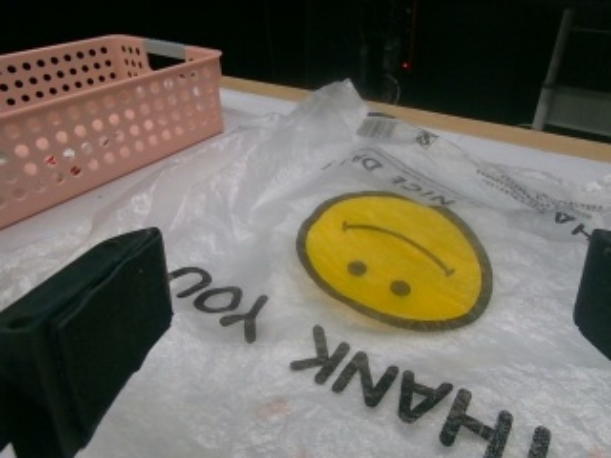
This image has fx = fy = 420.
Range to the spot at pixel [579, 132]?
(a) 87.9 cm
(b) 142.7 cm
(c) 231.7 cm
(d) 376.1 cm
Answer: b
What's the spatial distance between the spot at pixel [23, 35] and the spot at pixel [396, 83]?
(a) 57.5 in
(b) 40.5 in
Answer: a
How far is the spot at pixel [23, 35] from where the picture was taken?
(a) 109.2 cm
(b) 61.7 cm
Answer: a
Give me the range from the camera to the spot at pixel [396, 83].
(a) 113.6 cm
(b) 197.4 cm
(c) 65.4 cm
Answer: b
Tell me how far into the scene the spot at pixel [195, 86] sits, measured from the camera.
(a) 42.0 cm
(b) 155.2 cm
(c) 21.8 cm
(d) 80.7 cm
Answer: a
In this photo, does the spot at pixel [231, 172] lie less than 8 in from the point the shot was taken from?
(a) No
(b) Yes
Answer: a
